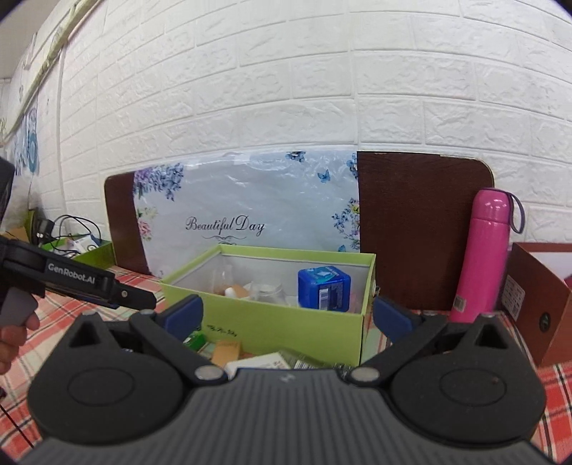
Q1. Would the floral placemat near 247,214 be more than 18 centimetres from the camera in this shot?
A1. yes

Q2. am i right that the spot at pixel 422,392 is further from camera than the pink bottle near 482,258
A2. no

Q3. Find the depth of the blue cube container near 323,288. [cm] Round it.
A3. 32 centimetres

Q4. Can you tell if the spot at pixel 172,116 is closer to the camera than the spot at pixel 123,318?
A4. no

